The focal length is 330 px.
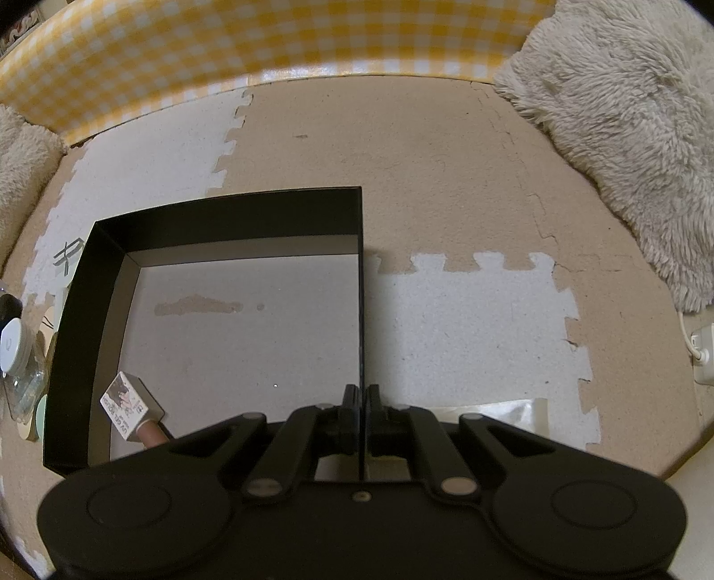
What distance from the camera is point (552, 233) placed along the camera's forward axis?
0.805 feet

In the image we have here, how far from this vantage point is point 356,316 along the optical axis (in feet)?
0.706

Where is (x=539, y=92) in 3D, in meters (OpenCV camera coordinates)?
(0.190, -0.235, 0.266)

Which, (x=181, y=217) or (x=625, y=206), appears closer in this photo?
(x=181, y=217)

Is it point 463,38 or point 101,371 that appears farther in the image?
point 463,38

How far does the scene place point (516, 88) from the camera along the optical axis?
300mm

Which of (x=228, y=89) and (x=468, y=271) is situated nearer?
(x=468, y=271)

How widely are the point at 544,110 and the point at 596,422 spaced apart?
307 mm

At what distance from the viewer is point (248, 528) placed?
0.043 meters

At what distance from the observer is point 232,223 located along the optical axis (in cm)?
19.8

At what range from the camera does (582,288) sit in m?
0.225

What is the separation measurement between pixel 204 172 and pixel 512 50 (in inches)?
15.66

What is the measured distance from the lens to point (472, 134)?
29.4 centimetres

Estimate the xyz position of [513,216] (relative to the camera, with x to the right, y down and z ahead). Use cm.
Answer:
(12.5, -7.8, 25.2)

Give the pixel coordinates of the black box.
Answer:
(72, 321)

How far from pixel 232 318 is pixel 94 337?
0.362 ft

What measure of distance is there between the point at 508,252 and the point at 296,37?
0.339 meters

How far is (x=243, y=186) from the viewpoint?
27.0cm
